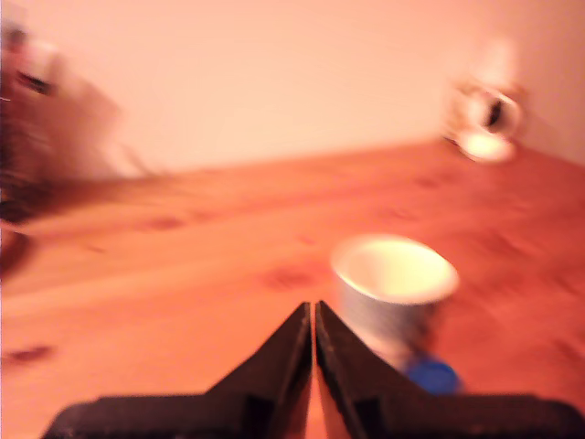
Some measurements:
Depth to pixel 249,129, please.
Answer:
22.2 inches.
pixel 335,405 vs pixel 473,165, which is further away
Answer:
Pixel 473,165.
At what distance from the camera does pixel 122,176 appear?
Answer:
21.4 inches.
